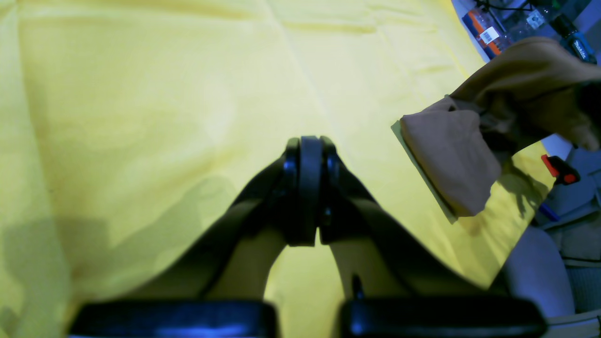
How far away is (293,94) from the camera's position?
261 millimetres

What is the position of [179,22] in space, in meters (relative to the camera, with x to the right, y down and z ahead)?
(-0.113, -0.133, 0.227)

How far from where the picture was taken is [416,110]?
14.78 inches

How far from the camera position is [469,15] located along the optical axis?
0.817 meters

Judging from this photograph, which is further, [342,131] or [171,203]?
[342,131]

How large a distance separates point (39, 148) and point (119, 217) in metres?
0.060

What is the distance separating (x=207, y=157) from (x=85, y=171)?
0.072 m

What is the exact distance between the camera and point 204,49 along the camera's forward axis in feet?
0.752

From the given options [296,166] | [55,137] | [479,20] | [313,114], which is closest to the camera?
[296,166]

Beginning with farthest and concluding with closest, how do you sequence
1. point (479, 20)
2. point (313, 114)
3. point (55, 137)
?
point (479, 20)
point (313, 114)
point (55, 137)

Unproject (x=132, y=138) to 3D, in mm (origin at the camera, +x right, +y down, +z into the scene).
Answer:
(-118, -23, 173)

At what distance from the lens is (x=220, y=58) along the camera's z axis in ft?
0.765

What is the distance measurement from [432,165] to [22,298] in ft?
1.168

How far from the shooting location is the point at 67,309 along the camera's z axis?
12.8 cm

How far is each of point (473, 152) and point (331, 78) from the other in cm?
21.8

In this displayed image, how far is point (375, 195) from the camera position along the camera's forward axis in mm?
263

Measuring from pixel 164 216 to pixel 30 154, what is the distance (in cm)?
8.0

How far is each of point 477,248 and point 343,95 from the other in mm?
251

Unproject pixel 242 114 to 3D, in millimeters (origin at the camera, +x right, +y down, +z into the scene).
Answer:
(-54, -50, 221)

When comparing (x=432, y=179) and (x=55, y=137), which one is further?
(x=432, y=179)

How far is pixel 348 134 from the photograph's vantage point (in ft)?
0.911

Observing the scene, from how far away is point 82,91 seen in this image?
0.554 feet

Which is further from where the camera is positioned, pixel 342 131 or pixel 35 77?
pixel 342 131
